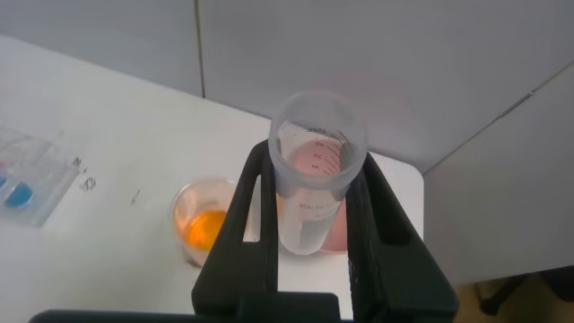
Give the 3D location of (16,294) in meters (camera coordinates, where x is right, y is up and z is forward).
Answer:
(-0.289, -0.140, 0.311)

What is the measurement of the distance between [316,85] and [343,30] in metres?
0.090

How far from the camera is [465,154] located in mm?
440

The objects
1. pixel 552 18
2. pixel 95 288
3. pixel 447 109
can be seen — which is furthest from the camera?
pixel 447 109

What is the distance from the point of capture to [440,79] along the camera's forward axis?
13.48 inches

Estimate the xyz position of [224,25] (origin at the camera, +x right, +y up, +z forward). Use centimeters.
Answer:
(-7.3, 16.9, 35.1)

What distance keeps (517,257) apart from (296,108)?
800mm

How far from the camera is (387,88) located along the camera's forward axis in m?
0.373

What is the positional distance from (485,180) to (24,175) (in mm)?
637

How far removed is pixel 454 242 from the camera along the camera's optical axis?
688mm

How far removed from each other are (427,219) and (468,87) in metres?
0.368

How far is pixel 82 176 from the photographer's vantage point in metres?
0.384

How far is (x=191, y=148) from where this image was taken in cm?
43.2

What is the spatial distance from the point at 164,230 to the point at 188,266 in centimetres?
5.7

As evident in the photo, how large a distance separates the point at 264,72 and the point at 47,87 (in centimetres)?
33.7

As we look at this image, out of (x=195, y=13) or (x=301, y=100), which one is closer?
(x=301, y=100)

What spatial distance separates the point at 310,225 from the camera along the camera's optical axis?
0.406ft

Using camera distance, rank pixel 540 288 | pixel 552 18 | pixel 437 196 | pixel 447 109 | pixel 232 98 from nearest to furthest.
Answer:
1. pixel 552 18
2. pixel 447 109
3. pixel 232 98
4. pixel 437 196
5. pixel 540 288

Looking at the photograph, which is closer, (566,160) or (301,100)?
(301,100)

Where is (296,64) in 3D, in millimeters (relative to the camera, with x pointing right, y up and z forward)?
(15, 130, 375)

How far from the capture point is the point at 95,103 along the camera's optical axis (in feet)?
1.450

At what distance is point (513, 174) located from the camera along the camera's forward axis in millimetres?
443

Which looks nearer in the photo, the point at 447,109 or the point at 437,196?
the point at 447,109
